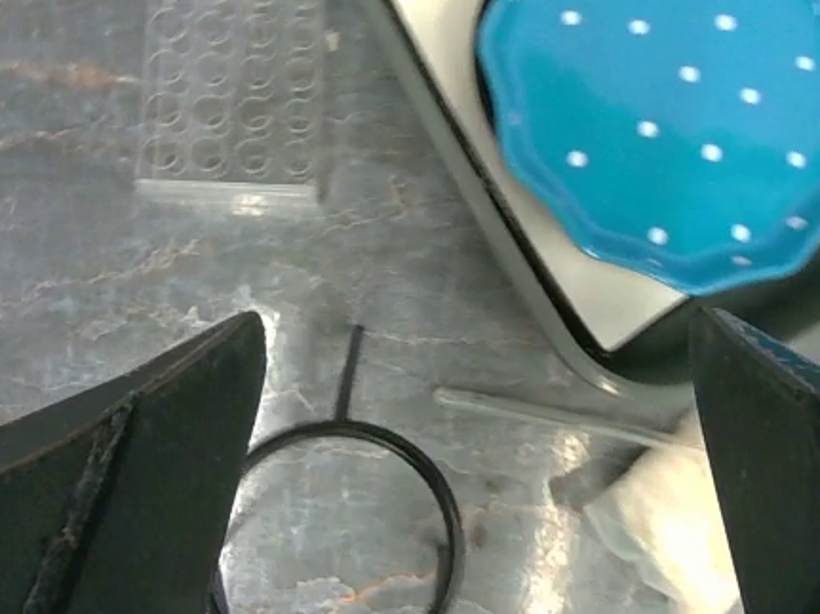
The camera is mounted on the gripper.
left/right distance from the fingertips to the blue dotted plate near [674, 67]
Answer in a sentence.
The lateral offset of the blue dotted plate near [674, 67] from the gripper fingertips is 90mm to the right.
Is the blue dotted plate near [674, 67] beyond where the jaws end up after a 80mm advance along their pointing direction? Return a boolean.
true
